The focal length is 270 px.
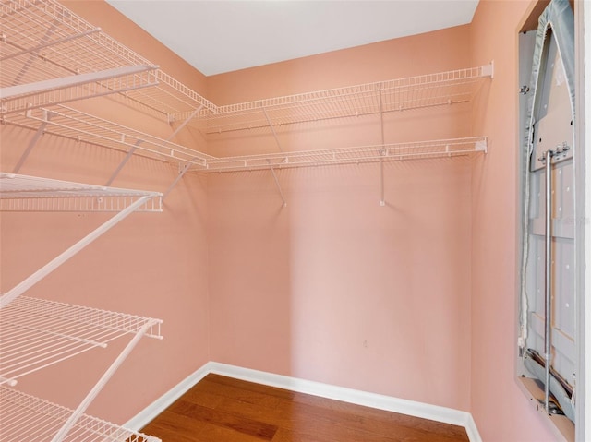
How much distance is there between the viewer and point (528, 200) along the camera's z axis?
937mm

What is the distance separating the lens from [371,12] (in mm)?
1559

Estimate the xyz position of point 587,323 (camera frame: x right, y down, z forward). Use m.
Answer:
(0.63, 0.22, 0.58)

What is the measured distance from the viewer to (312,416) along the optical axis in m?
1.74

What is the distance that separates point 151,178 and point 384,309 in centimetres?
176

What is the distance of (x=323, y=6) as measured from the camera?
152cm

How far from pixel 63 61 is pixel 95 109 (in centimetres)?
23

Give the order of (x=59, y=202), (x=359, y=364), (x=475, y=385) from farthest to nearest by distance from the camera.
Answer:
(x=359, y=364) > (x=475, y=385) > (x=59, y=202)

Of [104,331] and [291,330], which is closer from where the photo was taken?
[104,331]

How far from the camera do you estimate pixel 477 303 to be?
151 centimetres

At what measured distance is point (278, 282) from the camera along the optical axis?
2055 mm

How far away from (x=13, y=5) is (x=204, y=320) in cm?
203

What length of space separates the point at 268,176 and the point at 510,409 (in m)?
1.82

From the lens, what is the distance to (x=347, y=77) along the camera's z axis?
1.87 meters

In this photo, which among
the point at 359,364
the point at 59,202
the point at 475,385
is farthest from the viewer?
the point at 359,364

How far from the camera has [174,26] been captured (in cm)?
167

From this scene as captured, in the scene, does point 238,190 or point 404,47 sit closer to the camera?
point 404,47

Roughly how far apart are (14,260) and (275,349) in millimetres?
1604

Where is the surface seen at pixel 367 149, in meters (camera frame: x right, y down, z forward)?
(0.45, -0.45, 1.72)

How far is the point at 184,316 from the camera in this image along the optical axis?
6.61ft

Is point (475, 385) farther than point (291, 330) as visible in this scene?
No

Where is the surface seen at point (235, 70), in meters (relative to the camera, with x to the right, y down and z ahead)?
(-0.48, -1.20, 2.16)

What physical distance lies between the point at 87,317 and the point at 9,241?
47 cm
